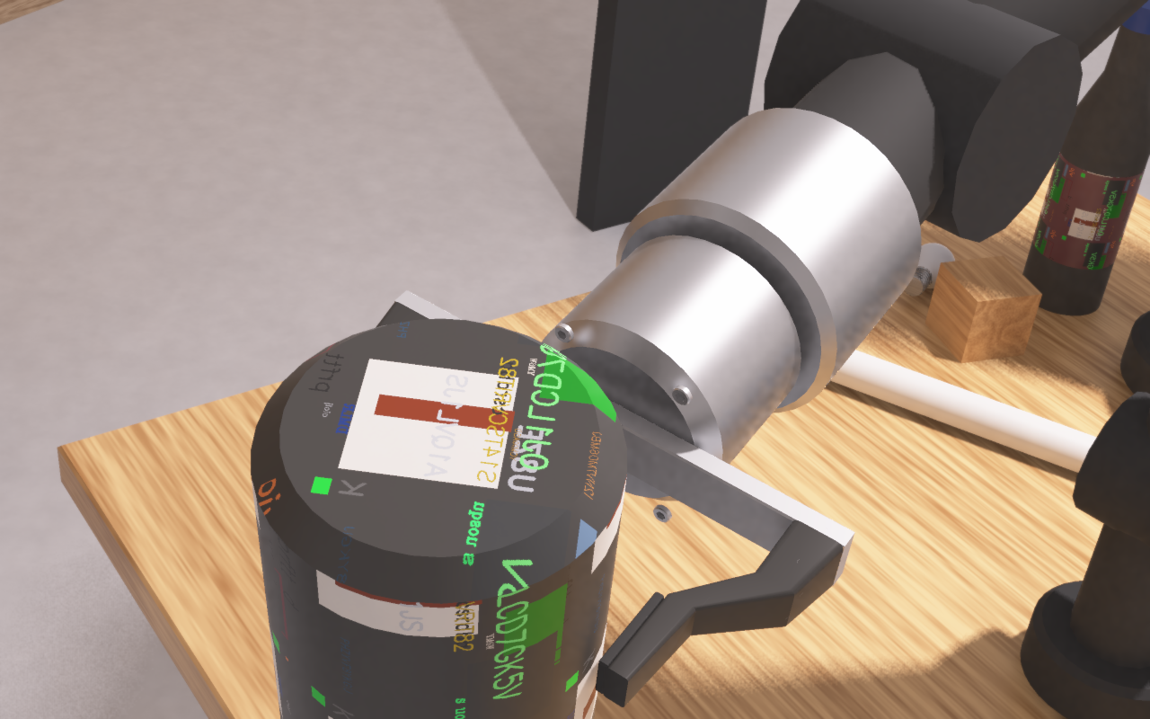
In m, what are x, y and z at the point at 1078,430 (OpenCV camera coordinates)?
(0.319, 0.045, 1.013)

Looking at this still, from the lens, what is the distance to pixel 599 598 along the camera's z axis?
326 mm

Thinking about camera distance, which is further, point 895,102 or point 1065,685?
point 1065,685

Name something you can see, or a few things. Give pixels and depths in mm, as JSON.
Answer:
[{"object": "bottle", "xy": [1095, 180], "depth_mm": 1110}]

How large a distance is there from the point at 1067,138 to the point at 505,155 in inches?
82.28

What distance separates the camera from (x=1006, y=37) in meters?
0.469

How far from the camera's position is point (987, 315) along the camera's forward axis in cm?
108.9

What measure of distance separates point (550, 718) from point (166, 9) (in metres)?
3.452

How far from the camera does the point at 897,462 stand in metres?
1.008

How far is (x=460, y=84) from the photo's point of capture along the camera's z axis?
338.1cm

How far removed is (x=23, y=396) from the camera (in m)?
2.375

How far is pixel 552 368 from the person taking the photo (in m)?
0.328

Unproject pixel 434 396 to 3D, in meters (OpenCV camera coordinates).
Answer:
(-0.028, 0.007, 0.320)

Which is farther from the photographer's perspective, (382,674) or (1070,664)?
(1070,664)

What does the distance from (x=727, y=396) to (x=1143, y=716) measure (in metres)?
0.528

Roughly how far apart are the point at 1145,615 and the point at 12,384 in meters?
1.956

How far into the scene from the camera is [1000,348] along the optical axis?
1111 mm

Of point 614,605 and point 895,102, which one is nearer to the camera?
point 895,102
